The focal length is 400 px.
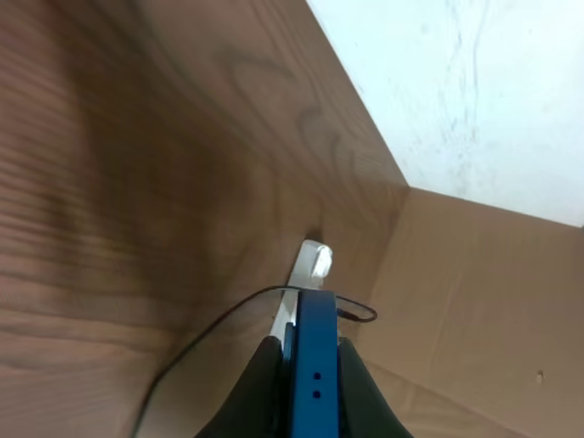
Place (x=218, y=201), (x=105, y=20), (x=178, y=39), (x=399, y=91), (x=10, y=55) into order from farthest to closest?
(x=399, y=91) > (x=218, y=201) > (x=178, y=39) > (x=105, y=20) > (x=10, y=55)

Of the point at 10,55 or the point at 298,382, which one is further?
the point at 10,55

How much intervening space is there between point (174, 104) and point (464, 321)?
73.7 cm

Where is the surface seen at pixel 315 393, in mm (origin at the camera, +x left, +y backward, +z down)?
(-4, -68, 30)

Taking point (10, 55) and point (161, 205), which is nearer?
point (10, 55)

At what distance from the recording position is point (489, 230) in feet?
2.682

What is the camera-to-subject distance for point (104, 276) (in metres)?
0.274

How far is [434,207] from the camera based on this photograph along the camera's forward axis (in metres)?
0.881

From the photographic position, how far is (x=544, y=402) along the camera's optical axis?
0.702m

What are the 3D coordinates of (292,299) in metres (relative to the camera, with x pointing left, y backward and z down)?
(-0.002, -0.507, 0.104)

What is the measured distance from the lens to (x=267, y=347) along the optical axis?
0.279 ft

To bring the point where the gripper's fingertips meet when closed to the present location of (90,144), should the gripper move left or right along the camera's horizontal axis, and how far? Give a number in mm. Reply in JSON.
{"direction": "left", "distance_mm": 123}

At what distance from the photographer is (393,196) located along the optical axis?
2.737ft

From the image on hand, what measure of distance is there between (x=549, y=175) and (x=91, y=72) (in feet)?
1.990

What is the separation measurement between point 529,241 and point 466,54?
21.86 inches

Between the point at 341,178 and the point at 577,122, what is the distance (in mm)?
291

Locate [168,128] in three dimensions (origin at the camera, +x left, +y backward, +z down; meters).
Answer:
(0.087, -0.284, -0.064)

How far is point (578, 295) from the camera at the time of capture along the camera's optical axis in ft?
2.347

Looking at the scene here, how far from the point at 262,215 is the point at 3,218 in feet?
0.792

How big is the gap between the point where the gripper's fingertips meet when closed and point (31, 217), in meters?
0.197

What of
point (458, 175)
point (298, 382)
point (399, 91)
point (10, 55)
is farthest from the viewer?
point (458, 175)

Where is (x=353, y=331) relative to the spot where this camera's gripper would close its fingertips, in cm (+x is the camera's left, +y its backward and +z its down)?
(-13.1, -76.0, 21.1)

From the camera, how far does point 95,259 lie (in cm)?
26.5

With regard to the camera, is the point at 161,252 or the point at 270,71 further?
the point at 270,71

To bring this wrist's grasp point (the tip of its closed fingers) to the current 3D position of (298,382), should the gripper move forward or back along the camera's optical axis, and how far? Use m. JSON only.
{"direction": "back", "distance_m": 0.026}

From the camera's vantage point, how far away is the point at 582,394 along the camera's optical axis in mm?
678

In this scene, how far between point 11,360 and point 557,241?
0.864 meters
